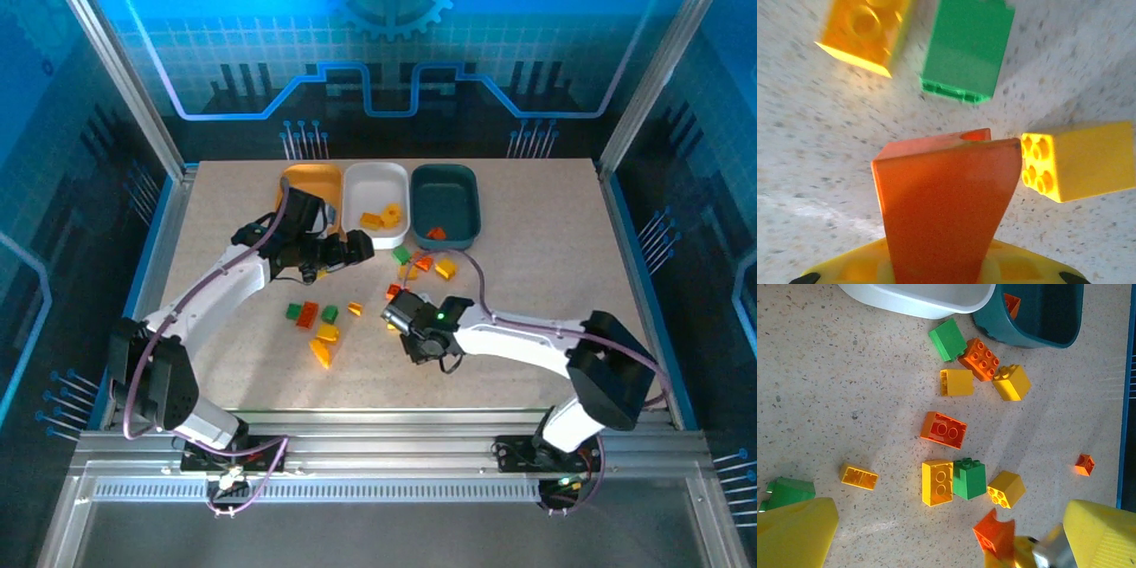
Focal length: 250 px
Operator: What's the left-right and up-down distance between where the gripper is pointing and the orange-red brick at (943, 210)?
Robot: 0.1 cm right / 3.1 cm up
